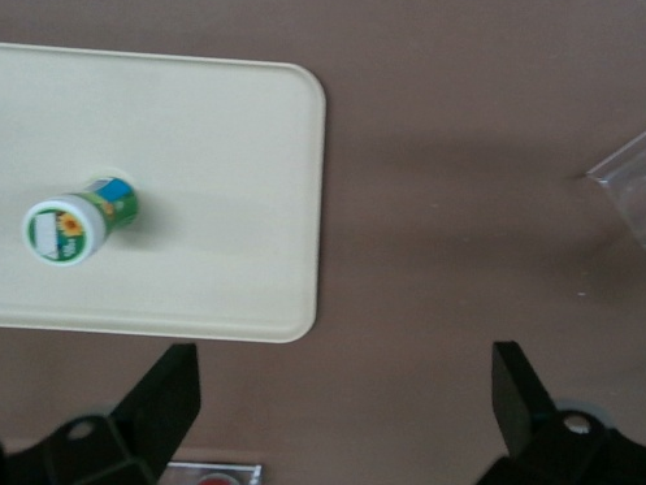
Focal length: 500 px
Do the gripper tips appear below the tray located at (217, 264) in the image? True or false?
True.
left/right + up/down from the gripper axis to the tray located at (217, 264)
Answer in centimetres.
Left: 15 cm and down: 7 cm.
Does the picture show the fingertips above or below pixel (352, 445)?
Above.
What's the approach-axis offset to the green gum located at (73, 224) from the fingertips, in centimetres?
About 22 cm.
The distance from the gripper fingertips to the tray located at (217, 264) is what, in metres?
Approximately 0.36 m.
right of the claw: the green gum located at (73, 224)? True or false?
False.
